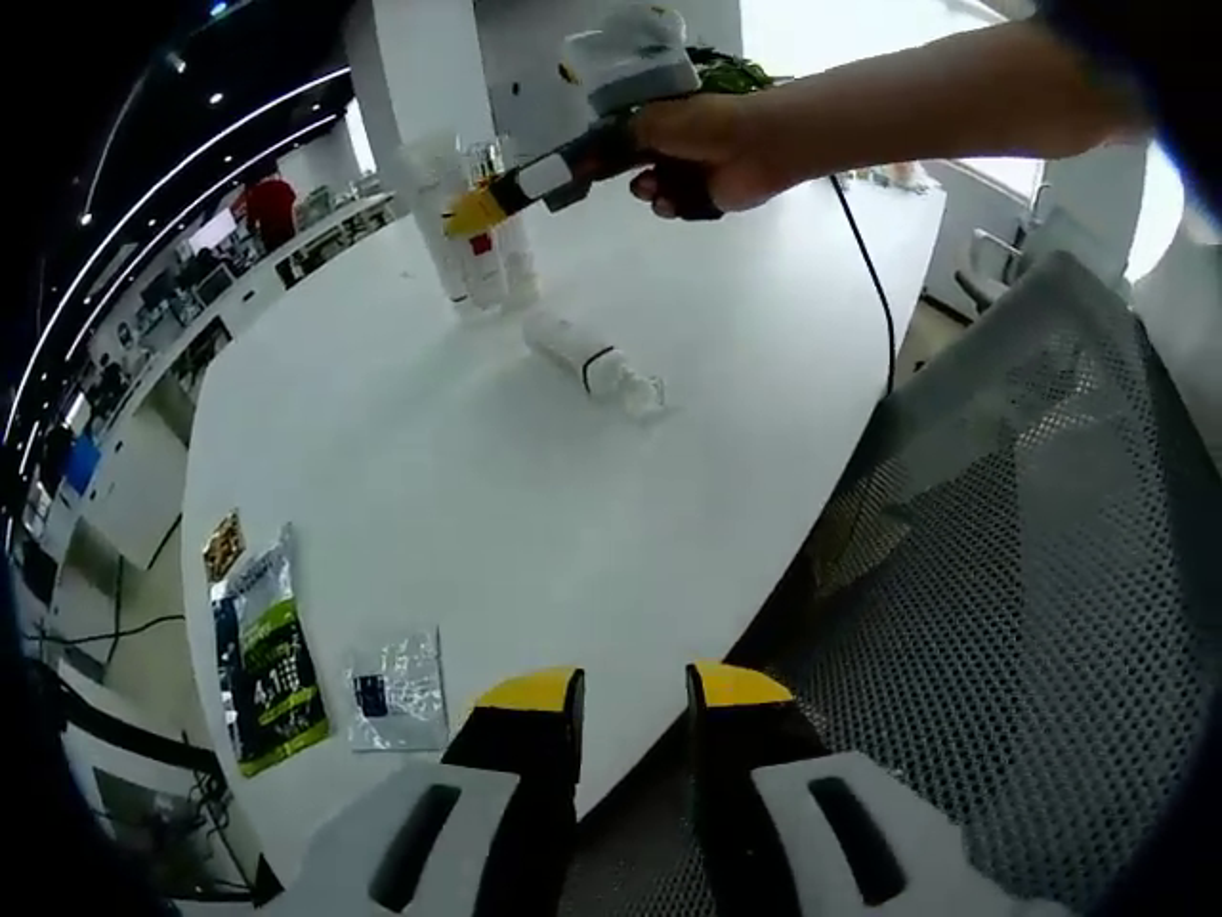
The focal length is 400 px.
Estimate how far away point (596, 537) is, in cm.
20.0
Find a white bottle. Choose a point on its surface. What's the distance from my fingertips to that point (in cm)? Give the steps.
Where the fingertips would meet: pixel (622, 639), depth ≈ 12.4 cm
White bottle: pixel (583, 354), depth ≈ 24.8 cm
Ahead = object depth - fingertip depth = 24.8 - 12.4 = 12.4 cm
Right of the fingertips ≈ -2.7 cm
Down from the fingertips ≈ -13.3 cm
Total distance = √(ahead² + right² + down²) = √(12.4² + (-2.7)² + (-13.3)²) = 18.4 cm
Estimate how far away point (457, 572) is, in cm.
19.4
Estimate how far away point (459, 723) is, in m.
0.149
